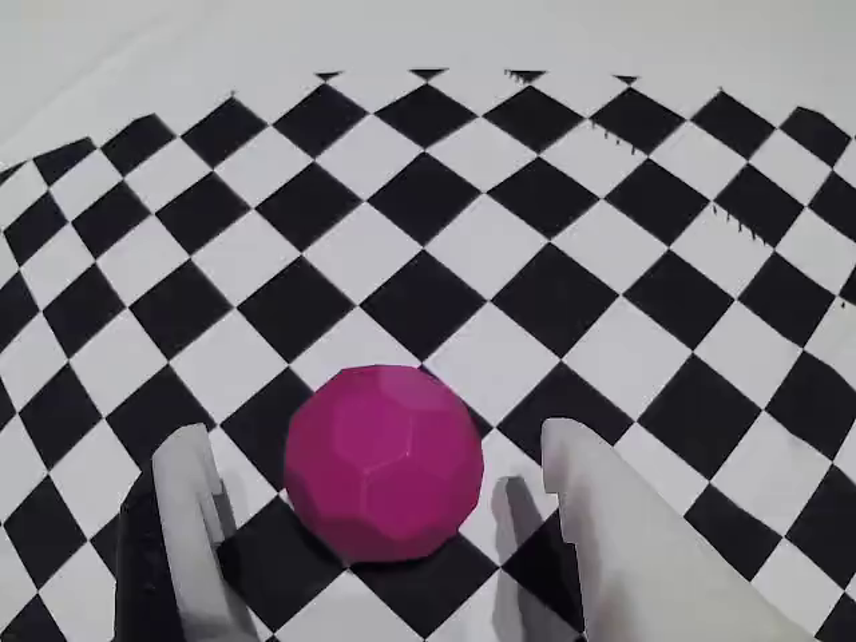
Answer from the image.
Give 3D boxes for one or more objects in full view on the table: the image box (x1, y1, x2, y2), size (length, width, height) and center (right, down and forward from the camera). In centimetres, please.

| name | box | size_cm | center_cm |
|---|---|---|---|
| magenta faceted ball | [285, 365, 483, 563] | [3.1, 2.9, 3.2] | [-0.7, 2.7, 12.3] |

